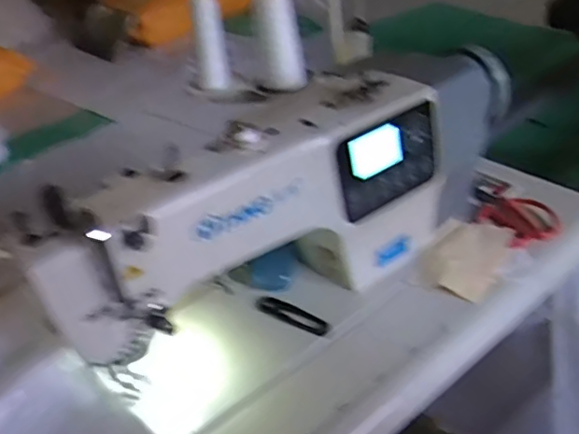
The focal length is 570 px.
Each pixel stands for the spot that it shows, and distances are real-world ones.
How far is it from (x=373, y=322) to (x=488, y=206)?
0.290 m

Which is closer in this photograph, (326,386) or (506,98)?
(326,386)

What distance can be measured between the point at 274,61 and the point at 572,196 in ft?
1.786

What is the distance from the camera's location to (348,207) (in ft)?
2.044

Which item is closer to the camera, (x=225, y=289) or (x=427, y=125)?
(x=427, y=125)

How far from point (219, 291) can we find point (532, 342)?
0.514 meters

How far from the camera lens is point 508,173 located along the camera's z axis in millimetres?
887

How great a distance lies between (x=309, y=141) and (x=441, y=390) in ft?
0.991

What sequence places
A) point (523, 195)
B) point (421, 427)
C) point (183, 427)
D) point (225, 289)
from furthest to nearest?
point (421, 427) → point (523, 195) → point (225, 289) → point (183, 427)

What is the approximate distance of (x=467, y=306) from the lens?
0.670 m

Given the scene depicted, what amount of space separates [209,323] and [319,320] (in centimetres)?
13.6

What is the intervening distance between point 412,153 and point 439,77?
17.4 cm

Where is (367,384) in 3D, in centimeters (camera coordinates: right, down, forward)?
(8.2, 17.5, 59.6)

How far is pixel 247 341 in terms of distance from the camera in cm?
67.3

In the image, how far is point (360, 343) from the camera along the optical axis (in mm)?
637

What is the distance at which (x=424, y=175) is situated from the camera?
676mm

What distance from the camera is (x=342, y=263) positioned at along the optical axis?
0.687 meters

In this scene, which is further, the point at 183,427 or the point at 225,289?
the point at 225,289

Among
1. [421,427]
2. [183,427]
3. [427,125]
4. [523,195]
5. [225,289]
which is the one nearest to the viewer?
[183,427]

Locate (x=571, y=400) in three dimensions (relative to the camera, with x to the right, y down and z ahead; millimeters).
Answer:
(405, 264, 809)

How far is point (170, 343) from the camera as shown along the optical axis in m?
0.669

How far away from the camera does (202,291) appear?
0.731 metres

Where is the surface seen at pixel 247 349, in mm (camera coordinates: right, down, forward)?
(-48, 154, 665)
